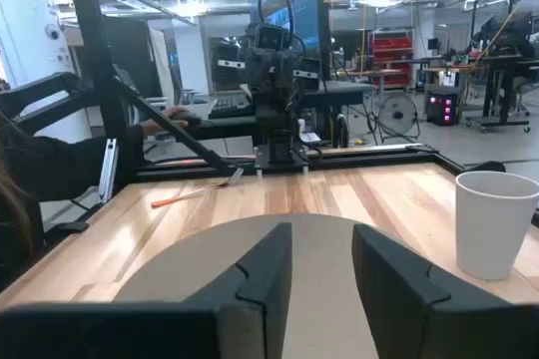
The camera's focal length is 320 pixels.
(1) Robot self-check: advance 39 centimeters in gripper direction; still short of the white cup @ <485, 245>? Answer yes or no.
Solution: no
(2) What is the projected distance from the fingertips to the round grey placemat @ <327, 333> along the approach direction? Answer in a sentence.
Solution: The approach depth from the fingertips to the round grey placemat @ <327, 333> is about 14.0 centimeters.
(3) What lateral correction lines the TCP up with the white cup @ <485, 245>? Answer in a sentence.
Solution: Laterally, the white cup @ <485, 245> lies away from the gripper tips by 20.2 centimeters right.
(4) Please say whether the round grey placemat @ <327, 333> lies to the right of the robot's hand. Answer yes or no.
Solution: yes
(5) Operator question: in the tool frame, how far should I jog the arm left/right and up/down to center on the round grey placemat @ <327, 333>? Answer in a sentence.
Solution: In the gripper frame, pointing the fingers straight at the round grey placemat @ <327, 333> calls for a shift of 2.3 centimeters right and 18.7 centimeters down.
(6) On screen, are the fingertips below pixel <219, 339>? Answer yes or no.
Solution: No.
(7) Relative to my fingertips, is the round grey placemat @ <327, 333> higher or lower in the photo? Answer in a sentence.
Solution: In the photo, the round grey placemat @ <327, 333> appears lower than the fingertips.
